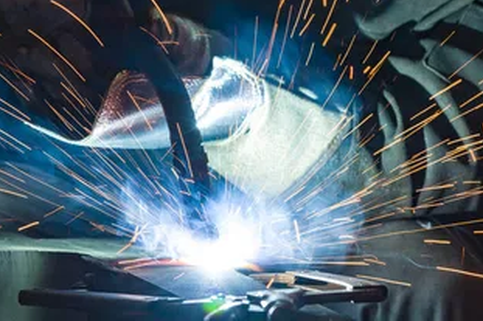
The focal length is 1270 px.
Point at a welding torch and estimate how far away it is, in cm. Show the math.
Pixel: (176, 117)
Endpoints: (132, 20), (215, 236)
Size in pixels = √((215 − 132)² + (236 − 20)²) = 231 px
Actual size ≈ 17.4 cm
Depth = focal length × actual size / size in pixels = 1270 × 17.4 / 231 = 95.7 cm
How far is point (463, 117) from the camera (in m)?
1.26
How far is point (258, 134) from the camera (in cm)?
127.6
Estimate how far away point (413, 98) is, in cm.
127.8
